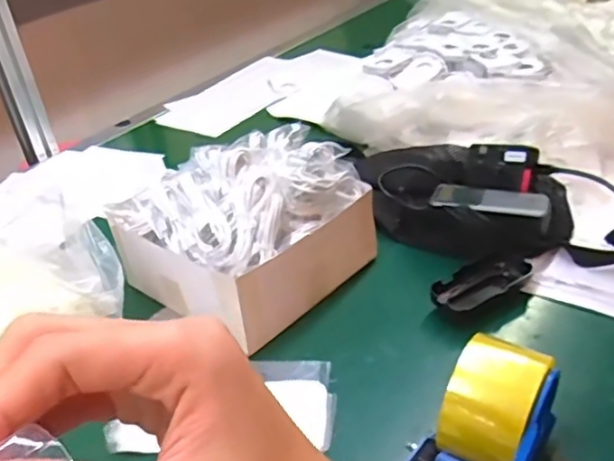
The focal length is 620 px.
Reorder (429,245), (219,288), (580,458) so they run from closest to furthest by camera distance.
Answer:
(580,458), (219,288), (429,245)

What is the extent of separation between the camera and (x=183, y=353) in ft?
0.589

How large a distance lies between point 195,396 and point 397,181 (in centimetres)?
62.5

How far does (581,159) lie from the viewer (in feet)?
2.619

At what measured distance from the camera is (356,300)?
647mm

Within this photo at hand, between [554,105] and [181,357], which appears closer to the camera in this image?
[181,357]

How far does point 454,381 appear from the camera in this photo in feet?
1.386

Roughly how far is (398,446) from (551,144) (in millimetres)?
476

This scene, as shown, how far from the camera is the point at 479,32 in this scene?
3.546 feet

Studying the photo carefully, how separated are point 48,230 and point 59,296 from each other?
71 millimetres

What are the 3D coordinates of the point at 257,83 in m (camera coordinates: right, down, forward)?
(-0.091, -0.273, 1.198)

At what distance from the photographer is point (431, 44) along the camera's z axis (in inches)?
41.98

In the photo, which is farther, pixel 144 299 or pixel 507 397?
pixel 144 299

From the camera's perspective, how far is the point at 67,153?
996 millimetres

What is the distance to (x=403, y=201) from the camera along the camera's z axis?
74.6 centimetres

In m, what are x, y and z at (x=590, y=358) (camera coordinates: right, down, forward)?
(0.262, 0.119, 0.552)

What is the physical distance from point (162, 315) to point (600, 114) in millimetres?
626

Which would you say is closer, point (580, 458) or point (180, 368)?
point (180, 368)

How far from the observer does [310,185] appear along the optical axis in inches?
23.48

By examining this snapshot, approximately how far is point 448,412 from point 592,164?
1.660 feet

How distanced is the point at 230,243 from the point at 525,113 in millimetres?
472

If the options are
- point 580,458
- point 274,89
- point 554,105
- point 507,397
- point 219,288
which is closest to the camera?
point 507,397

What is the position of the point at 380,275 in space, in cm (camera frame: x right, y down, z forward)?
(8.2, 5.1, 67.8)
